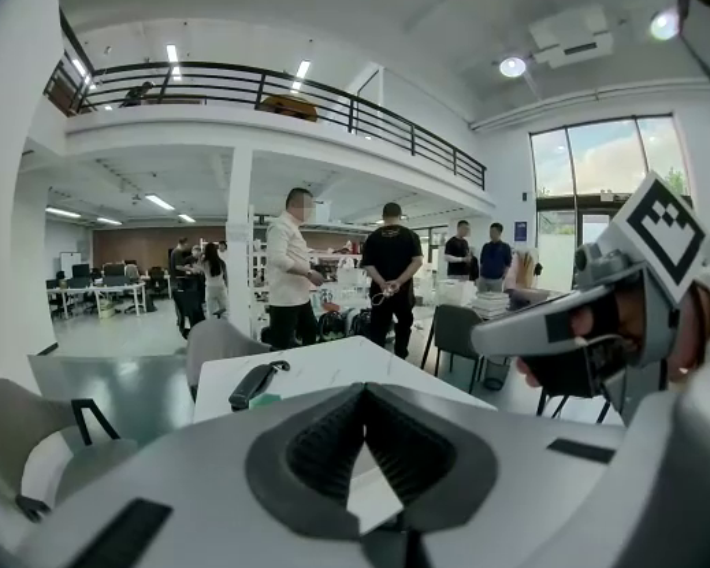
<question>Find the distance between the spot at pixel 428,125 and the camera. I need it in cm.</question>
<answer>357.5</answer>
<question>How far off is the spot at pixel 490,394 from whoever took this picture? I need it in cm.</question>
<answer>151.0</answer>
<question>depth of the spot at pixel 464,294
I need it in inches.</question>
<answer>66.5</answer>
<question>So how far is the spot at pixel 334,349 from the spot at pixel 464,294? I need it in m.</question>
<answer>1.354</answer>
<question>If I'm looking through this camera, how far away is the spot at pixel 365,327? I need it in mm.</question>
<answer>2534</answer>
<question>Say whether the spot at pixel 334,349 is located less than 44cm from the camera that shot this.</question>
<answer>No.</answer>
